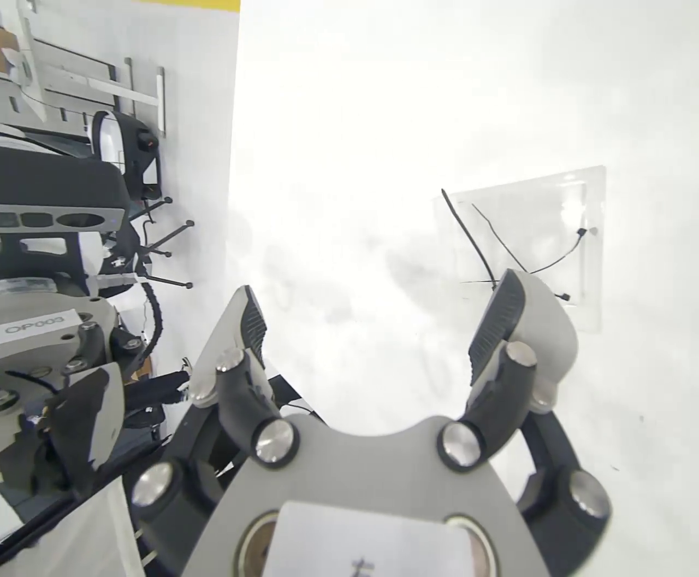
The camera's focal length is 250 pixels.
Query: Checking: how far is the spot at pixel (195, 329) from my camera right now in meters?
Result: Looks like 2.43 metres.
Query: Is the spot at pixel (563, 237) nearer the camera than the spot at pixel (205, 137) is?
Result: yes
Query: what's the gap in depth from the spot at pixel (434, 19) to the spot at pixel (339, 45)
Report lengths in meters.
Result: The spot at pixel (339, 45) is 0.05 metres farther back.
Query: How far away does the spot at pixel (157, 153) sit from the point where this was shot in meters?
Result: I'd say 2.22 metres.
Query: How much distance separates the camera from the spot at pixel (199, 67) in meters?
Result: Roughly 1.63 metres.
